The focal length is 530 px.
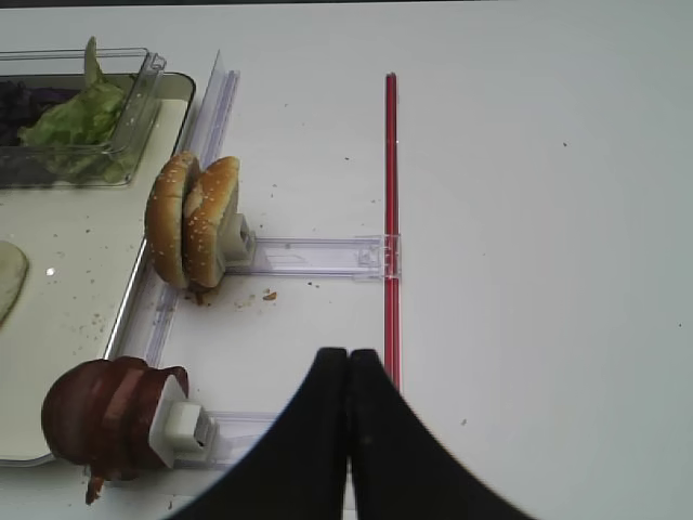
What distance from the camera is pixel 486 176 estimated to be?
445 millimetres

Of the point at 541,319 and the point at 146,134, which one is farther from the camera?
the point at 146,134

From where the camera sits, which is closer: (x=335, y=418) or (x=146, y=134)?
(x=335, y=418)

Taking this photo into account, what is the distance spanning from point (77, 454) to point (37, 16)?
56.5 centimetres

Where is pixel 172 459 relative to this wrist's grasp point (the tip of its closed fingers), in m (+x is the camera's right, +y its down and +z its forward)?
(-0.098, 0.096, 0.175)

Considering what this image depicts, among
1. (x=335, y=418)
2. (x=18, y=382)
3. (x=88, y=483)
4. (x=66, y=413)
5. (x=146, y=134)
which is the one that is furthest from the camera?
(x=146, y=134)

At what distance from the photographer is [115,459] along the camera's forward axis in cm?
26.8

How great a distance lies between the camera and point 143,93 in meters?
0.465

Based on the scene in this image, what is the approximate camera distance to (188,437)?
284 mm

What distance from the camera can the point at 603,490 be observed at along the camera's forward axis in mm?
298

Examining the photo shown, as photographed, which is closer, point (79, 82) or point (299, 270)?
point (299, 270)

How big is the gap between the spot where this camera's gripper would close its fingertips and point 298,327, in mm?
249

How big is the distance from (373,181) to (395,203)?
0.031 meters

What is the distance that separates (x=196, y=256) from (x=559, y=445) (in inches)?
9.70

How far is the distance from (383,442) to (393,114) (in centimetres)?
44.6

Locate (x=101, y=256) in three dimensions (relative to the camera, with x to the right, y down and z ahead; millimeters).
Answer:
(-189, 10, 406)

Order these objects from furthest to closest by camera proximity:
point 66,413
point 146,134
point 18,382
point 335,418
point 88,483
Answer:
point 146,134 > point 18,382 > point 88,483 > point 66,413 > point 335,418

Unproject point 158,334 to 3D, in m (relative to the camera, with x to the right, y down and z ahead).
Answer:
(-0.133, 0.063, 0.369)

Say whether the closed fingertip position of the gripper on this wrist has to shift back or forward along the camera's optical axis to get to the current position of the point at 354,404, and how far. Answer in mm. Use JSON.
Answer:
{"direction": "back", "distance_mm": 32}

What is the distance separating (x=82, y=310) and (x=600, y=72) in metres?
0.506

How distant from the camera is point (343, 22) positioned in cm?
59.6

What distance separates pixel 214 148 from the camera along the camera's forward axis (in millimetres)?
481

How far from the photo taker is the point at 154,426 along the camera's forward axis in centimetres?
27.3

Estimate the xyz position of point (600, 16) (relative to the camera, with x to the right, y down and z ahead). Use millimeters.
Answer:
(270, -245, 575)

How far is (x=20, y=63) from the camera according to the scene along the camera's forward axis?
0.516 meters

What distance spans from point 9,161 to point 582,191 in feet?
1.524

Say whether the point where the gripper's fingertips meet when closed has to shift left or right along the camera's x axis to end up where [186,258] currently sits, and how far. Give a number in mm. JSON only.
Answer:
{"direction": "left", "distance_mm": 103}
